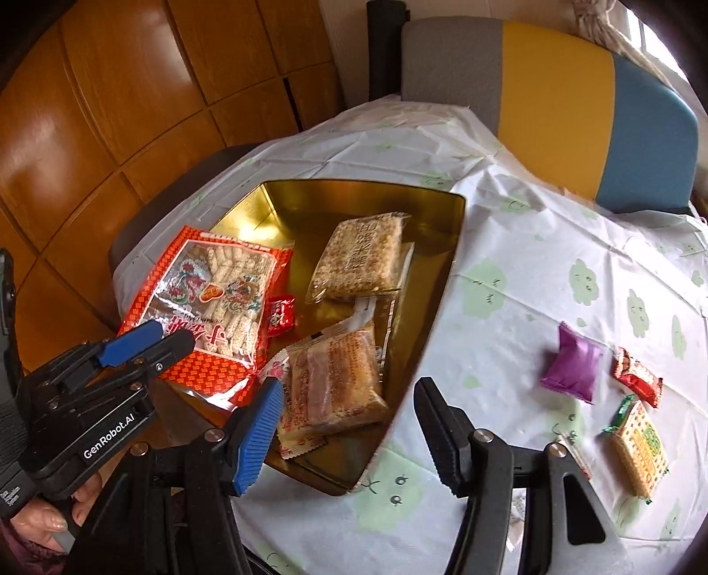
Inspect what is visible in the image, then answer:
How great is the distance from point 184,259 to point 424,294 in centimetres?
24.6

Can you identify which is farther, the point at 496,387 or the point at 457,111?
the point at 457,111

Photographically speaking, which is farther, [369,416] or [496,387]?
[496,387]

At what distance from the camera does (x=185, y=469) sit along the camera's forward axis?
0.183 feet

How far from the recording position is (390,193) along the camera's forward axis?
279 millimetres

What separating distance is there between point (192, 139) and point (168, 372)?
3.041 feet

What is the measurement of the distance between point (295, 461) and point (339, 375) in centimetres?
8.1

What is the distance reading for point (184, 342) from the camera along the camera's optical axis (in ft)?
0.50

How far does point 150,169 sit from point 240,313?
818 millimetres

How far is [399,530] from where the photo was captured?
135mm

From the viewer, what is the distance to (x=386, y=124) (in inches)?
21.44

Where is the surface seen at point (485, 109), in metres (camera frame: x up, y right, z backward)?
(0.637, 0.438, -0.610)

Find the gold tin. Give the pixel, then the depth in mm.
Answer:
[447, 248], 265 mm

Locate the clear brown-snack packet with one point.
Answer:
(336, 381)

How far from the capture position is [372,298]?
22.5cm

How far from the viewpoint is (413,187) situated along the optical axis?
26.0 cm

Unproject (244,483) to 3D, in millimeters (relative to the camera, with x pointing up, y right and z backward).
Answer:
(-53, -31, -66)

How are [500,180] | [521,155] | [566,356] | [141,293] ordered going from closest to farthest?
[566,356], [141,293], [500,180], [521,155]

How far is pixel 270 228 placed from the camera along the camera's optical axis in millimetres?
356
